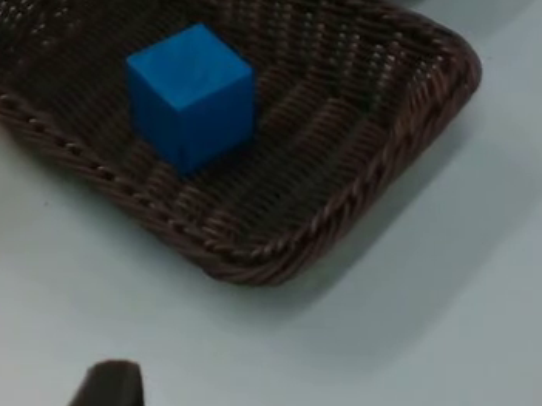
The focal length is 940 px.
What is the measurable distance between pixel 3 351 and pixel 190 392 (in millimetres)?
93

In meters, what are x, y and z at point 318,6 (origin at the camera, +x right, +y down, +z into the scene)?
(0.027, -0.111, 0.532)

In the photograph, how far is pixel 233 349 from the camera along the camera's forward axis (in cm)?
45.0

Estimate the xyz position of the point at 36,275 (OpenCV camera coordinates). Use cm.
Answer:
(-11.9, 3.7, 47.3)

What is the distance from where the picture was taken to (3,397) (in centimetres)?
43.0

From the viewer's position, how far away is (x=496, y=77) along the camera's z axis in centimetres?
57.4

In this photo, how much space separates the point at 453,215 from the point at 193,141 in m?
0.141

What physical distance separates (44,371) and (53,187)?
0.115 meters

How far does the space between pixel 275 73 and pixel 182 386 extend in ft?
0.673

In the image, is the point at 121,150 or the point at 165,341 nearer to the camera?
the point at 165,341

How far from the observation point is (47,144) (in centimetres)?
45.8

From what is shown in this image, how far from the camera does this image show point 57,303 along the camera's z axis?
46.3 centimetres

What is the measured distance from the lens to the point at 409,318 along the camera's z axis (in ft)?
1.522

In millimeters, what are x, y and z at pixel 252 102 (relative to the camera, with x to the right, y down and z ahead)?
(-10, -53, 498)

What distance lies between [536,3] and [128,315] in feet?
1.116

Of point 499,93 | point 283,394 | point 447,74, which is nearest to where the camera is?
point 283,394

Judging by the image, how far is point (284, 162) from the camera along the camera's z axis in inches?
20.10

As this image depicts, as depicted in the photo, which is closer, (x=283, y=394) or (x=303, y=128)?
(x=283, y=394)

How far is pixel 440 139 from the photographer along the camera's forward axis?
0.541 meters

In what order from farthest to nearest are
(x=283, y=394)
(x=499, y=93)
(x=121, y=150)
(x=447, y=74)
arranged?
1. (x=499, y=93)
2. (x=121, y=150)
3. (x=447, y=74)
4. (x=283, y=394)

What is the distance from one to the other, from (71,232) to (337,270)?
5.51 inches

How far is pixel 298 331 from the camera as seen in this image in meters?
0.457

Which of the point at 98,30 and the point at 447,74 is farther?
the point at 98,30
